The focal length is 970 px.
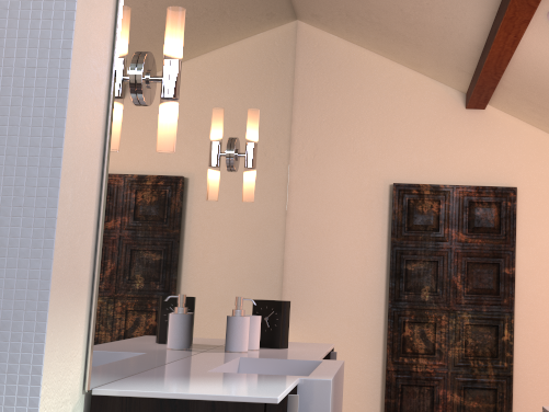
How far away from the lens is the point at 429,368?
16.3ft

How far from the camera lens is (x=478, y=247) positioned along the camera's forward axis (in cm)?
497

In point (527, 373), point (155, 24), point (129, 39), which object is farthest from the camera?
point (527, 373)

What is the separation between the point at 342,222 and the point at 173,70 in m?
3.05

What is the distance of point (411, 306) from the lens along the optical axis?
16.4 ft

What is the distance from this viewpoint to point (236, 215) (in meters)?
3.54

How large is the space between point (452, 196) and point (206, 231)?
232 cm

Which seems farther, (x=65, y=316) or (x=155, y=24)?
(x=155, y=24)

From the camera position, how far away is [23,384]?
1.70 m

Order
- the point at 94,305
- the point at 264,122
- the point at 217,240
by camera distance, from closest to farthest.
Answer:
1. the point at 94,305
2. the point at 217,240
3. the point at 264,122

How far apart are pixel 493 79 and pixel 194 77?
2060 millimetres

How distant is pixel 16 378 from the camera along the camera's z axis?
171 cm

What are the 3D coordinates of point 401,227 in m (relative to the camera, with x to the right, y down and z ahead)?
(0.66, 0.11, 5.03)

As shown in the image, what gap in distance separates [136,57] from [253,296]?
2094mm

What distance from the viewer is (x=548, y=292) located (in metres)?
4.97

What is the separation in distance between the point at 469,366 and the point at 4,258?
3.60m

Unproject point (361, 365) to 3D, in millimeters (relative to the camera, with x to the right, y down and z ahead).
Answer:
(452, 827, 5058)

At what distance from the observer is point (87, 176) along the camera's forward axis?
1.87 meters

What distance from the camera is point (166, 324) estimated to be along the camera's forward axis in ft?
8.31

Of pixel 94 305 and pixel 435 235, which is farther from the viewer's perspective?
pixel 435 235

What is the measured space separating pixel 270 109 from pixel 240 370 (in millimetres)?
1711

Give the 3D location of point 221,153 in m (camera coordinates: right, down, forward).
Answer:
(-0.17, -0.17, 3.20)

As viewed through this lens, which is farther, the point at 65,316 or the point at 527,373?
the point at 527,373
